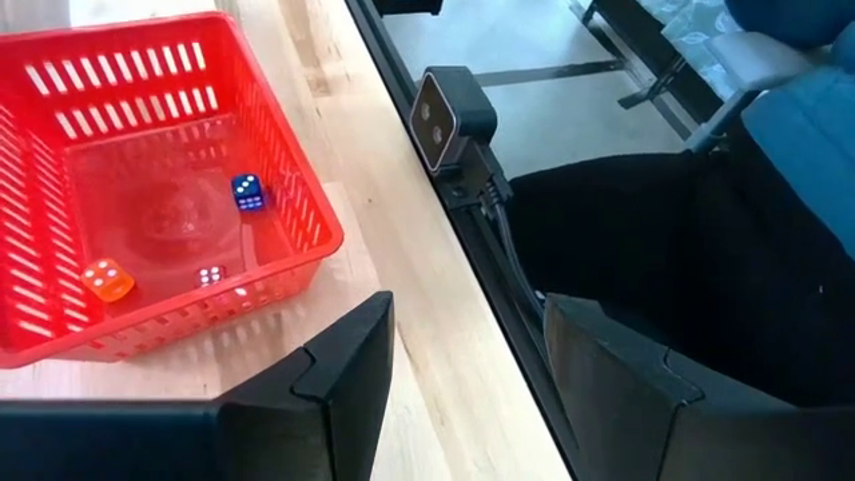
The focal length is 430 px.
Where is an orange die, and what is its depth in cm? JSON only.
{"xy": [108, 279], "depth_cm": 18.6}
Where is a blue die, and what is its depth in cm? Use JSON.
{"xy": [246, 191], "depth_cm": 22.0}
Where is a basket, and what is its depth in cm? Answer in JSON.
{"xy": [289, 159], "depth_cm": 19.1}
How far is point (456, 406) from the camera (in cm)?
20.2
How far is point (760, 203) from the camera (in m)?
0.445
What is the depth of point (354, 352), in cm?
7.5
